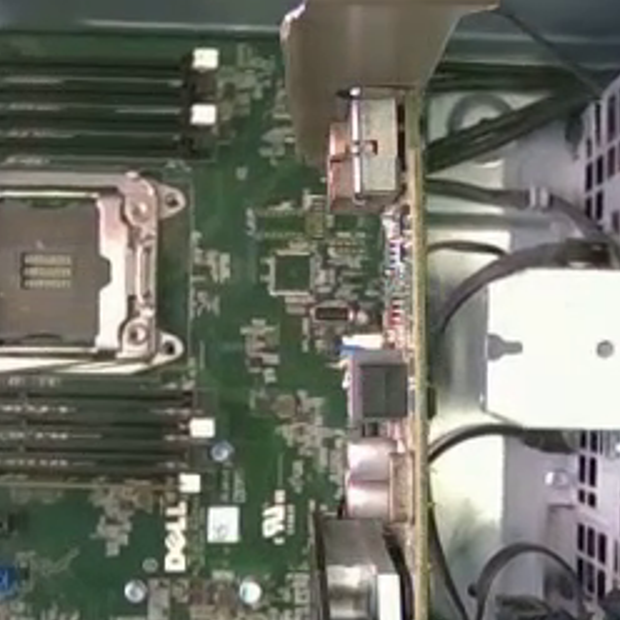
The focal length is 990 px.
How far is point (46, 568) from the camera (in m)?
0.37
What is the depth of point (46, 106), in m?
0.37
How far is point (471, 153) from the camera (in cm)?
38.7
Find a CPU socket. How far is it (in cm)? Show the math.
Position in the image: (43, 251)
Opposite edges: (47, 171), (47, 366)
Span in the image = 366 - 171 = 195 px
Real span ~ 7.3 cm
Depth = focal length * real span / span in the image = 990 * 7.3 / 195 = 37.1 cm
